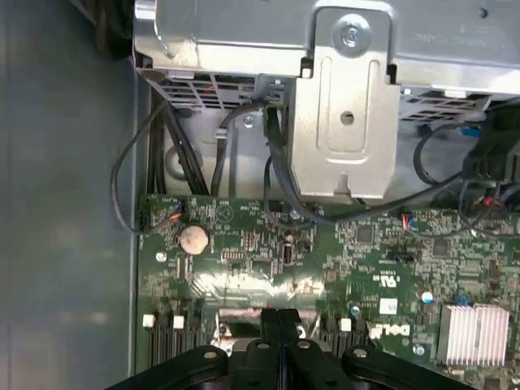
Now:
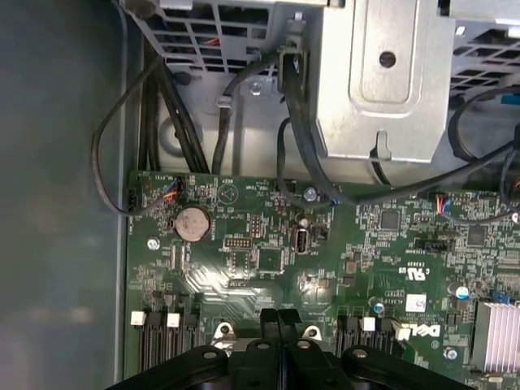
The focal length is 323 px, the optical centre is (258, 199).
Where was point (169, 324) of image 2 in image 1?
[175, 326]
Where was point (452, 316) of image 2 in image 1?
[420, 317]
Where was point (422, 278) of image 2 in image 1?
[394, 284]
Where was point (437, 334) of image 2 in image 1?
[407, 333]
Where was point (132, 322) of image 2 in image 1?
[144, 324]
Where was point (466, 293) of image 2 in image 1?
[431, 298]
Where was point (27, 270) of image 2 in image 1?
[67, 285]
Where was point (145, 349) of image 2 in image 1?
[154, 347]
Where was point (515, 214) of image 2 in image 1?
[473, 229]
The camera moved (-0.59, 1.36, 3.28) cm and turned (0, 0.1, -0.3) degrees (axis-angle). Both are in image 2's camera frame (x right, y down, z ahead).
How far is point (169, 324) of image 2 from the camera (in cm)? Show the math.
Same point in image 1: (175, 326)
Lens distortion: small
Corrected for the turn = (175, 326) rotated by (0, -0.1, 0.3) degrees = (174, 326)
Disparity in x = 174 - 169 = 5 px, too small to triangulate
Estimated depth: about 18.6 cm
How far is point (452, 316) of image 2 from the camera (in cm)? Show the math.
Same point in image 1: (420, 317)
Lens distortion: small
Corrected for the turn = (420, 317) rotated by (0, -0.1, 0.3) degrees = (419, 318)
Disparity in x = 419 - 452 = -33 px
Pixels from centre = 419 - 258 = 161 px
Depth = (focal length * move right - pixels from centre * move ahead) / disparity = (323 * (-0.59) - 161 * 3.28) / (-33) = (-190.57 - 528.08) / (-33) = -718.65 / (-33) = 21.8 cm
